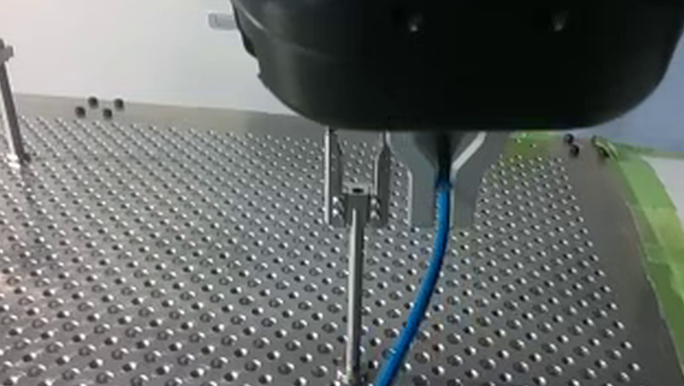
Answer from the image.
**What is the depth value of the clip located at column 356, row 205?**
33.7 cm

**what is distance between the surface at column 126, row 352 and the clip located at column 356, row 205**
18.1 cm

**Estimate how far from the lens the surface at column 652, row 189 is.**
61.5 cm

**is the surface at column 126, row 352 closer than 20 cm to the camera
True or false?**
false

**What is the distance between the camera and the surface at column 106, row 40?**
121.0 cm

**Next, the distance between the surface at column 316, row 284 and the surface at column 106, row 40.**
90.0 cm

